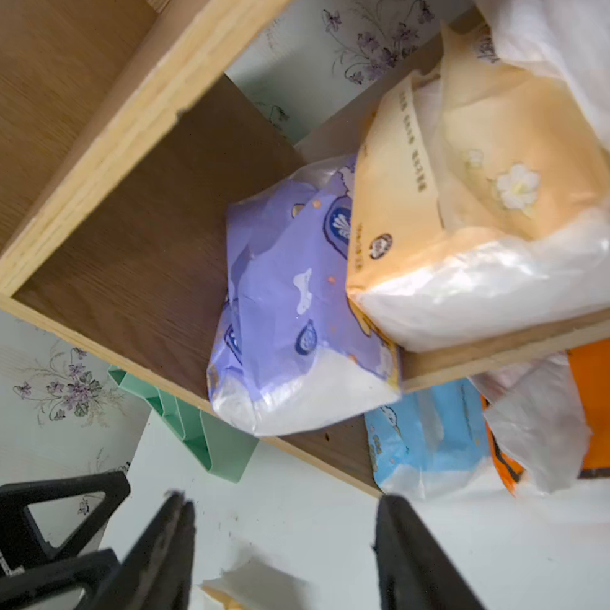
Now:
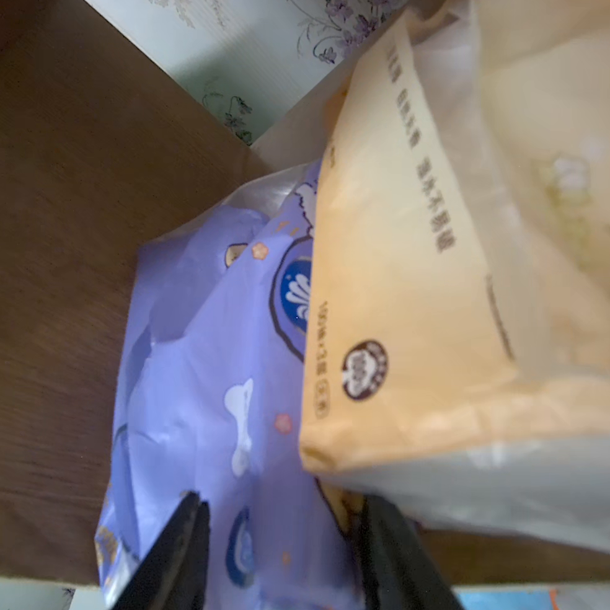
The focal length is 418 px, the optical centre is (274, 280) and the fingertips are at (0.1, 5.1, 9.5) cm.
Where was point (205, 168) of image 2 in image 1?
[264, 158]
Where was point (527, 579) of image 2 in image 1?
[462, 362]
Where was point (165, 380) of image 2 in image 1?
[259, 271]
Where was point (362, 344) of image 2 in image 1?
[380, 236]
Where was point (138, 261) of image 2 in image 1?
[228, 214]
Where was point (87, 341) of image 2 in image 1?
[196, 261]
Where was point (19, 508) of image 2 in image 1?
[167, 344]
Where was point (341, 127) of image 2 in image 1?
[371, 134]
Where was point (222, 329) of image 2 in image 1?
[292, 245]
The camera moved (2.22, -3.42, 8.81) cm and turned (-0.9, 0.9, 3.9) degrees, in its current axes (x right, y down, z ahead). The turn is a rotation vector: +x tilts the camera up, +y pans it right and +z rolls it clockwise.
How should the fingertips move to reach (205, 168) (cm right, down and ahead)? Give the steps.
Match in image 1: (264, 158)
Lens distortion: small
Corrected for the turn = (264, 158) rotated by (0.9, -0.9, -3.9) degrees = (249, 152)
Disparity in x = 249 - 205 = 44 px
Pixels from centre = 249 - 274 = -25 px
Depth = (focal length · move right - pixels from centre · move ahead) / disparity = (418 · 2.22 - (-25) · 8.81) / 44 = (927.96 - (-220.25)) / 44 = 1148.21 / 44 = 26.1 cm
Right of the camera ≈ -4.3 cm
Down from the camera ≈ -6.5 cm
Offset = (right, down, depth) - fingertips = (-4.3, -6.5, 26.1) - (0.1, 5.1, 9.5) = (-4.4, -11.6, 16.6) cm
Would closing now pinch that exact spot? no
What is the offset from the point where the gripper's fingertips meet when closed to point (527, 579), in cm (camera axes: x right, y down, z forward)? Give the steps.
Match in image 1: (462, 362)
Lens distortion: small
Corrected for the turn = (462, 362) rotated by (0.9, -0.9, -3.9) degrees = (459, 342)
Disparity in y = 342 - 579 = -237 px
Pixels from centre = 342 - 280 = 62 px
Depth = (focal length · move down - pixels from centre · move ahead) / disparity = (418 · (-3.42) - 62 · 8.81) / (-237) = (-1429.56 - 546.22) / (-237) = -1975.78 / (-237) = 8.3 cm
Right of the camera ≈ 5.1 cm
Down from the camera ≈ 5.6 cm
Offset = (right, down, depth) - fingertips = (5.1, 5.6, 8.3) - (0.1, 5.1, 9.5) = (5.0, 0.5, -1.2) cm
Would closing now pinch that exact spot? no
